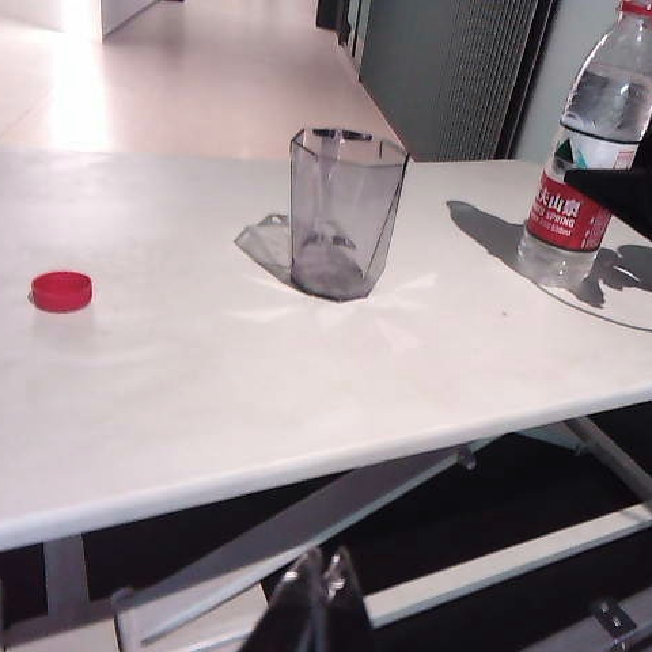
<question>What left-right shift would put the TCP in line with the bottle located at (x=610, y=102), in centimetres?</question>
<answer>My estimate is 17.0 centimetres right.</answer>
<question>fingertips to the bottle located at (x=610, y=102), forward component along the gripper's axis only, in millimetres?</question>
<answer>Still 415 millimetres.</answer>
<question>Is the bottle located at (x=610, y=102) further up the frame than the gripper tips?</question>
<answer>Yes.</answer>
